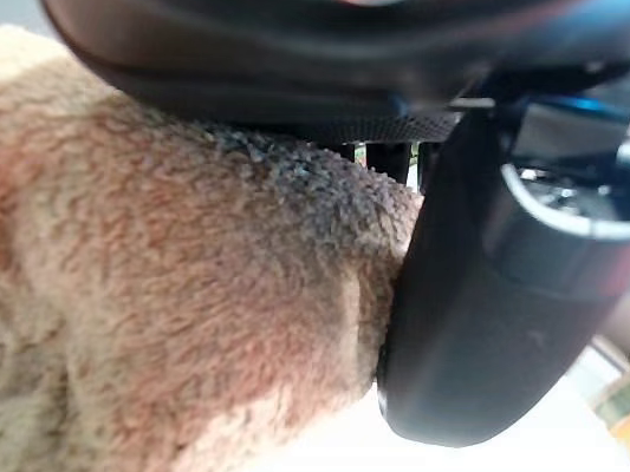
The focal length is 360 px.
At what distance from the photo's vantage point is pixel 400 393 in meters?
0.081

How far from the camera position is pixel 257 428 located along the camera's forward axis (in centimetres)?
7.1

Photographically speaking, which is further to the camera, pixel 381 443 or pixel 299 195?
pixel 381 443

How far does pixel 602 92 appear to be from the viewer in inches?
1.88

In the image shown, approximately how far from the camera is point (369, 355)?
8.1 centimetres

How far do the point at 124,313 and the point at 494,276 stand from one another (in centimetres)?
6.3

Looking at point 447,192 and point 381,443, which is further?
point 381,443

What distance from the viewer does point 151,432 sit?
65 millimetres

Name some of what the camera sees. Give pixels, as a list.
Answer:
- fuzzy tan cloth (131, 327)

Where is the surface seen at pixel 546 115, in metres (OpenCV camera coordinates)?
(0.033, -0.017, 0.049)

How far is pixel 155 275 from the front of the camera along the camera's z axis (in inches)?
2.57

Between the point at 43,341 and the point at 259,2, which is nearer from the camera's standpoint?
the point at 259,2

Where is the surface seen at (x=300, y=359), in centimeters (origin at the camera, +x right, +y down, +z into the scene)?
(-0.3, 2.5, 7.3)

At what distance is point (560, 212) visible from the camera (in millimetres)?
49

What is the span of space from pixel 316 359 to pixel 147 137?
2.07 inches

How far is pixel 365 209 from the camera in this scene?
0.258ft

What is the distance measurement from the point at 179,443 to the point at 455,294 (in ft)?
0.180

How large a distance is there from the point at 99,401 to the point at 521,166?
3.12 inches
